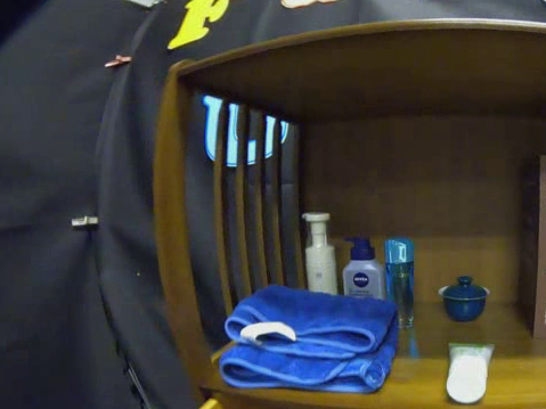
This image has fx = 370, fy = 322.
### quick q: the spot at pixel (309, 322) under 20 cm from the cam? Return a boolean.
False

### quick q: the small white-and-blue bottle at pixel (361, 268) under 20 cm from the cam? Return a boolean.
False

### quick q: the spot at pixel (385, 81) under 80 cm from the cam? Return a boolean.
True

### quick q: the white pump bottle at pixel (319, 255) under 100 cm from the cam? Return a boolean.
True

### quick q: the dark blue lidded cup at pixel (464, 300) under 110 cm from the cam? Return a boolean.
True

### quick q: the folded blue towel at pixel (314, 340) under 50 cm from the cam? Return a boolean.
True

